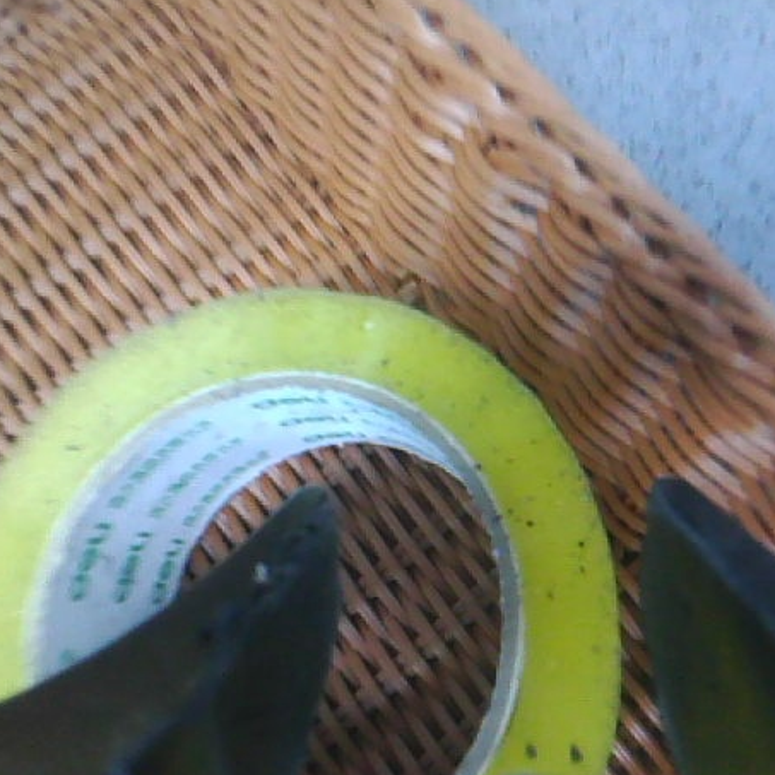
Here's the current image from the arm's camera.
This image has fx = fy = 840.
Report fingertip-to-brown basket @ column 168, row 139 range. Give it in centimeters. around 16.1 cm
